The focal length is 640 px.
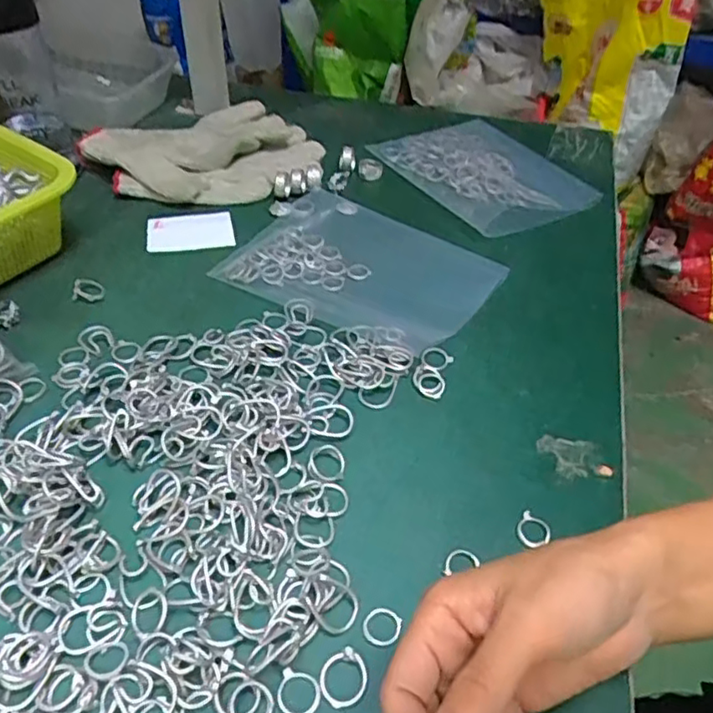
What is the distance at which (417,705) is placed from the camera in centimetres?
22.7

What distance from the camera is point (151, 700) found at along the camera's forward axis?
29.2 centimetres

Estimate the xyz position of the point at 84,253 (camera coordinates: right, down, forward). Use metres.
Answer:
(-0.230, -0.087, 0.542)

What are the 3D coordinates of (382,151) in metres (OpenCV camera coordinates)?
(0.027, -0.219, 0.685)

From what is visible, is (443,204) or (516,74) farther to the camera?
(516,74)

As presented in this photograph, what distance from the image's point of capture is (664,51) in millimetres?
1315

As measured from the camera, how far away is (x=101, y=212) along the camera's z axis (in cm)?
58.7

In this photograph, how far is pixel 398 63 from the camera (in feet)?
5.315

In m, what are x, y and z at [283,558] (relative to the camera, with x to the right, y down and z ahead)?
(-0.039, 0.108, 0.342)

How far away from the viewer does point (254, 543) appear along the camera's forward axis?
0.341 metres

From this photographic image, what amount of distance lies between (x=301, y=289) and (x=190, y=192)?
6.67 inches

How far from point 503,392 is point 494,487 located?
0.080 m

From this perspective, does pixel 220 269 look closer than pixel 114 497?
No

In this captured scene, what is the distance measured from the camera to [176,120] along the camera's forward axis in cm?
74.4

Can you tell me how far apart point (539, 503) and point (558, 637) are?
15.9 centimetres

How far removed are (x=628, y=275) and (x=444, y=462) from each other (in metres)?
1.431

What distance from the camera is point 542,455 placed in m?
0.400

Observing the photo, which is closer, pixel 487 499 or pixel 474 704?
pixel 474 704

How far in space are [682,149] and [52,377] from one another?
1.528m

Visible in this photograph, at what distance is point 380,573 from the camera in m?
0.341

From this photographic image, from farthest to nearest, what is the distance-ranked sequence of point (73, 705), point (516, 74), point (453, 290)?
point (516, 74)
point (453, 290)
point (73, 705)

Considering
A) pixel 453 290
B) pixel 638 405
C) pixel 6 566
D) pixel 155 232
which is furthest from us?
pixel 638 405

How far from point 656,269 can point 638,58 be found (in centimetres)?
54.8
